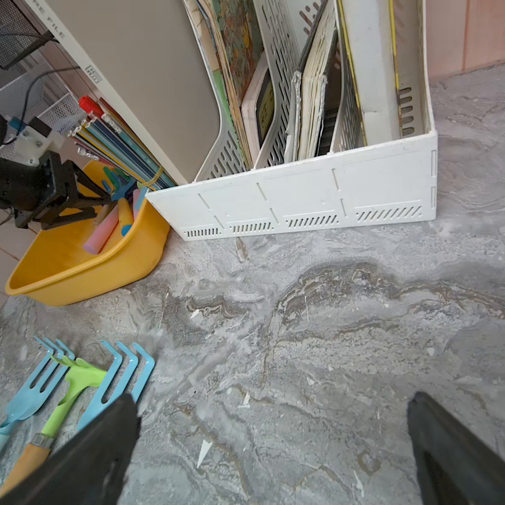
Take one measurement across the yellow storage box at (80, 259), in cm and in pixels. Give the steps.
Actual span: about 25.8 cm
Edges: (7, 281), (166, 235)
Span in the image = sqrt((166 - 7)^2 + (281 - 235)^2) = 166 px
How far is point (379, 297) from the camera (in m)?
0.26
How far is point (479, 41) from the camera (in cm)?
39.8
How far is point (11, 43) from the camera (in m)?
0.54
